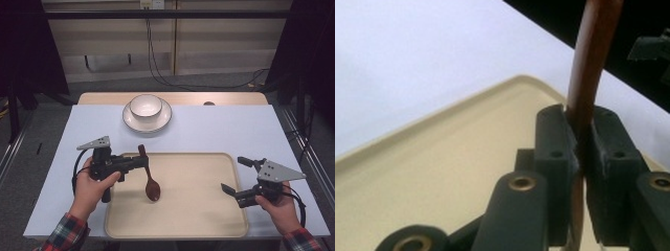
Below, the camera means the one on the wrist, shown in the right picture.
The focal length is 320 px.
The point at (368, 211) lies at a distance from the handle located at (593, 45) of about 0.168 m.
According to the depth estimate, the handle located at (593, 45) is 0.079 m from the camera.
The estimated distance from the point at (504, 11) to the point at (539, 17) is 0.774 m.
